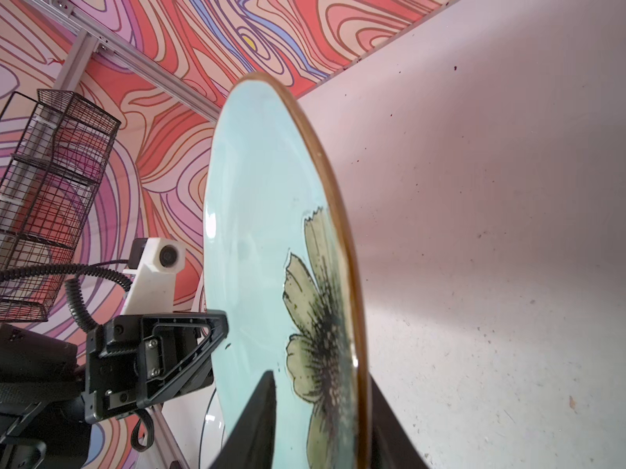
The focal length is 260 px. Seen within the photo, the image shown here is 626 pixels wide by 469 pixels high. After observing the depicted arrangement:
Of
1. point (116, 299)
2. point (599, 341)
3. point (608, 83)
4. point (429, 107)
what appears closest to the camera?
point (599, 341)

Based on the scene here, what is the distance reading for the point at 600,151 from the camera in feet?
0.662

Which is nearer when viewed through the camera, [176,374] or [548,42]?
[176,374]

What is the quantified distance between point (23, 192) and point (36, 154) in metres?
0.071

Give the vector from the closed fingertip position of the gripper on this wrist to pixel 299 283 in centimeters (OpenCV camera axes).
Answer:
(-1.0, -3.3, 0.8)

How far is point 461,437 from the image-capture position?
0.211 m

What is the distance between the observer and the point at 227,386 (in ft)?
0.655

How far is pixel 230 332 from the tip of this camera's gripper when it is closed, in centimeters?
13.4

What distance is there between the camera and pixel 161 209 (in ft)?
2.221

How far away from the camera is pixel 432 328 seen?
250mm

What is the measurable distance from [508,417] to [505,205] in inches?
6.27

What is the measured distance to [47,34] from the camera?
536mm

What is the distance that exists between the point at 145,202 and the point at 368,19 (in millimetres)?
611

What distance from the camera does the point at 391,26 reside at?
435mm

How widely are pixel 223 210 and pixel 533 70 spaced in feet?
1.033

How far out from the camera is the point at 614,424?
0.161 metres

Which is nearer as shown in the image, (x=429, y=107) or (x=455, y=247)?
(x=455, y=247)

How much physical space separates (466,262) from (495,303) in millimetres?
40

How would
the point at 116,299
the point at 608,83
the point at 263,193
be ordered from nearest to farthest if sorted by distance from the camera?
the point at 263,193 → the point at 608,83 → the point at 116,299

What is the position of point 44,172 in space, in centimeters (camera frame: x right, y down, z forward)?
(-52.6, -11.3, 51.1)

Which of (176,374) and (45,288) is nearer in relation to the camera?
(176,374)

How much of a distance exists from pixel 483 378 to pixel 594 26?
29.8 cm

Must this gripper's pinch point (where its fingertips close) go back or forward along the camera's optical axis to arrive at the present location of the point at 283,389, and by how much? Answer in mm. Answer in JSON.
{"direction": "forward", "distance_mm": 33}

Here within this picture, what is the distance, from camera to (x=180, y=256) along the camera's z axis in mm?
278

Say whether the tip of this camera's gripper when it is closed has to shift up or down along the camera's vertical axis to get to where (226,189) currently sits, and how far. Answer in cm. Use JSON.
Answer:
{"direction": "up", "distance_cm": 7.9}

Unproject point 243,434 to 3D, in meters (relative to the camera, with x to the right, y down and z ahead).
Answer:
(-0.016, 0.044, 0.062)

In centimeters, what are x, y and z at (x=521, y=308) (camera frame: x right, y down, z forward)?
(16.5, 5.5, 20.8)
